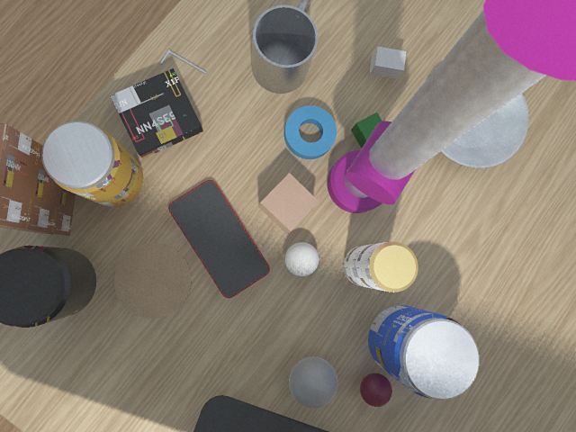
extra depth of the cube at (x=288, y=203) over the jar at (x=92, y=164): 11 centimeters.
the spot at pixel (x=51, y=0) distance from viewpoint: 132 centimeters.
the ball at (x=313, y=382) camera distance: 55 centimeters.
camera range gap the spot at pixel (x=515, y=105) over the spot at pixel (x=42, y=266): 17 centimeters.
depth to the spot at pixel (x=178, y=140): 61 centimeters.
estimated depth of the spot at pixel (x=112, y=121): 62 centimeters.
